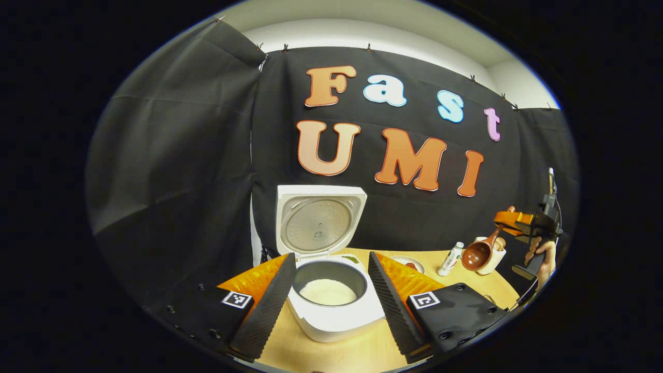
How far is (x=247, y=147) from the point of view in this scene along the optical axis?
0.810 meters

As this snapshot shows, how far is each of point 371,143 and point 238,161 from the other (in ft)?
2.257

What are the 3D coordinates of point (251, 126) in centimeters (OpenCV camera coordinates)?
(-46.3, -40.6, 81.0)

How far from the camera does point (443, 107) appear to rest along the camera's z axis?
658 mm

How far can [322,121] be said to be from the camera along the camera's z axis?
773mm

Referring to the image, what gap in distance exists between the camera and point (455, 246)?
1.685ft

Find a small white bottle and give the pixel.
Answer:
(450, 259)

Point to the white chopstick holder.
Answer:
[496, 261]

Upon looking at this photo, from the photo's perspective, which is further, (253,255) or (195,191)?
(253,255)

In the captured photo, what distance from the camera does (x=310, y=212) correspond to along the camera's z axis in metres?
0.387

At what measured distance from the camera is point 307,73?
714 mm

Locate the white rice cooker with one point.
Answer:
(336, 321)

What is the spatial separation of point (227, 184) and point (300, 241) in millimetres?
539

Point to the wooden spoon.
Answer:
[477,254]

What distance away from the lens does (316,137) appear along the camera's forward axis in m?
0.798

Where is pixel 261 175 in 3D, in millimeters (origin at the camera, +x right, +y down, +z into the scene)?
(-410, -85, 889)

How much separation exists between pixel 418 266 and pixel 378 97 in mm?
951

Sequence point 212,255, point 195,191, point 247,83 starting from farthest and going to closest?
point 247,83
point 212,255
point 195,191

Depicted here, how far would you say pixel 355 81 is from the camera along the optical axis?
0.699 meters

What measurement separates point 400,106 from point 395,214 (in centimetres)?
64.1

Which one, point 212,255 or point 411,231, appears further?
point 411,231
